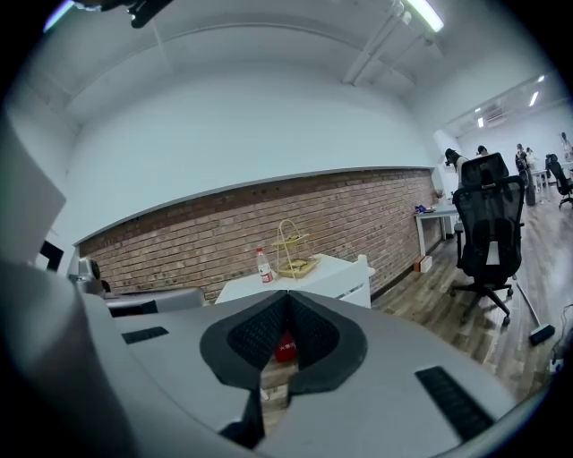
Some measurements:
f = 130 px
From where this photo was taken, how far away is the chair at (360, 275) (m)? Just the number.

0.503

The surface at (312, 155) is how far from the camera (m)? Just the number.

1.051

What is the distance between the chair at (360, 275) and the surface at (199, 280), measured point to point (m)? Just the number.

1.105

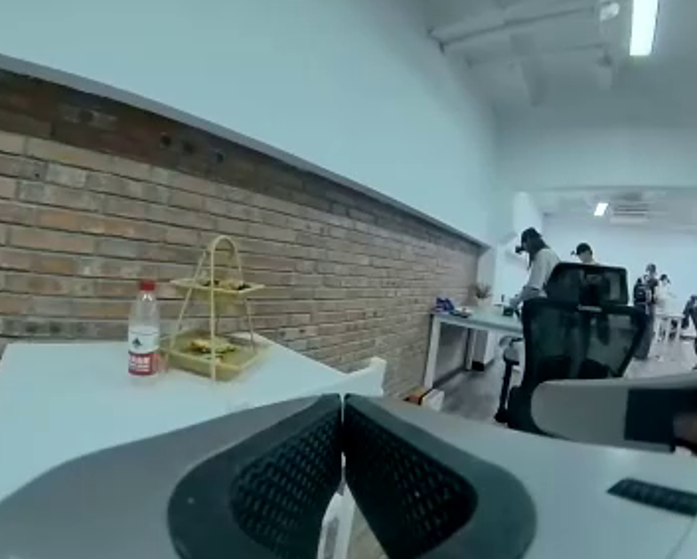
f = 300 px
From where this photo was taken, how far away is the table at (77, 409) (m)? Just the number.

0.401

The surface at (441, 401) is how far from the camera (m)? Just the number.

2.240

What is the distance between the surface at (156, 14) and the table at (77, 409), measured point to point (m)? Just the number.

0.993

